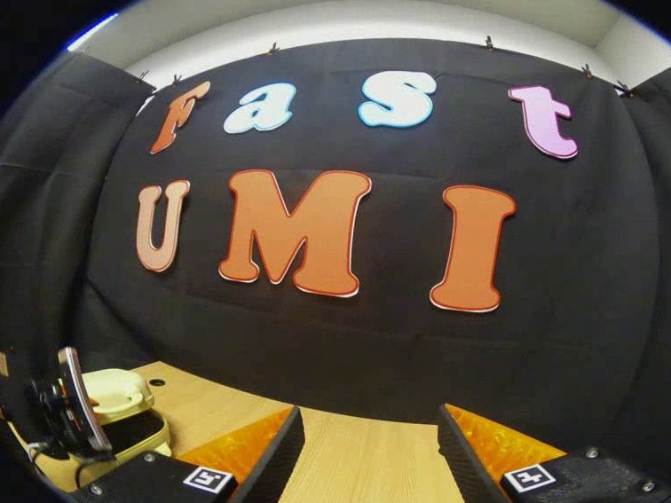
(1) Which sits further from the lens, the point at (244, 82) or the point at (475, 400)?
Solution: the point at (244, 82)
(2) how far apart the point at (218, 478) and the point at (475, 400)
Measure in cm.
Solution: 67.6 cm
(3) What is the distance between the camera and the point at (391, 384) in cm?
Solution: 58.7 cm
(4) The point at (151, 166) is further than the point at (467, 93) by how much in cm?
Solution: 25.6 cm
(5) Where along the depth axis is the point at (218, 478), counting from the camera in cm?
Solution: 5.9 cm
